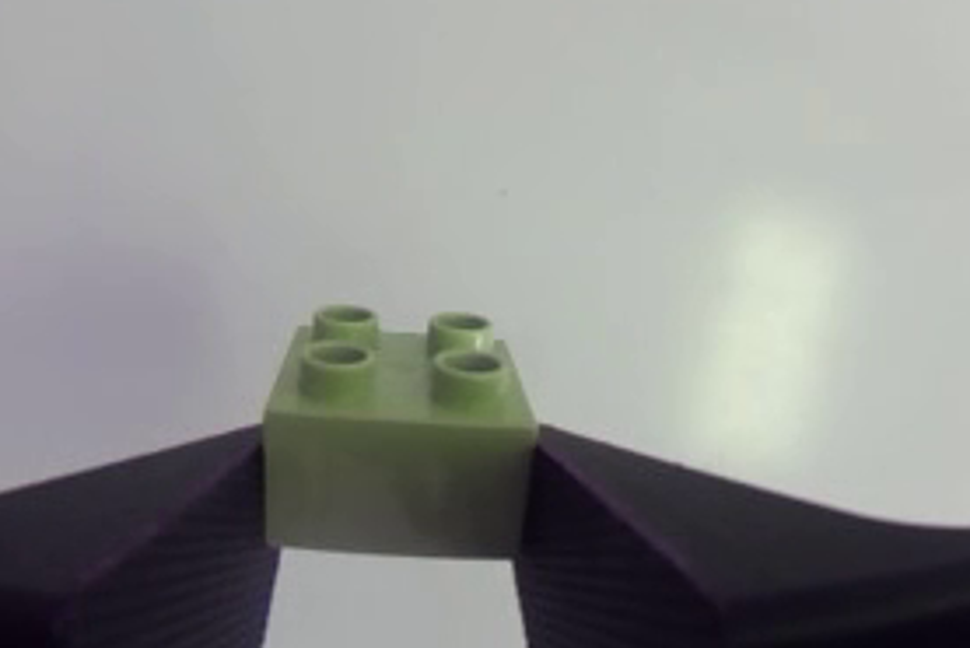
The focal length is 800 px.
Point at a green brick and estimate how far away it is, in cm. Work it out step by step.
Location: (404, 429)
Opposite edges: (264, 423), (533, 440)
Size in the image = √((533 - 264)² + (440 - 423)²) = 270 px
Real size ≈ 3.1 cm
Depth = focal length · real size / size in the image = 800 · 3.1 / 270 = 9.2 cm
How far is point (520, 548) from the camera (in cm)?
9.2
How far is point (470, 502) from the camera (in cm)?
9.1
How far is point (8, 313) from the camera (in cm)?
20.2
